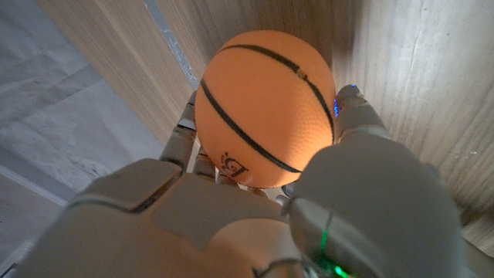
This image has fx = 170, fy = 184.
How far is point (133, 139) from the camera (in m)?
0.42
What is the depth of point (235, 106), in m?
0.10
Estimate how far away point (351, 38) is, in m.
0.13
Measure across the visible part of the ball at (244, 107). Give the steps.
Actual size ≈ 8.7 cm
Edge pixels: (196, 106), (332, 111)
Size in pixels = √((332 − 196)² + (111 − 106)²) = 136 px
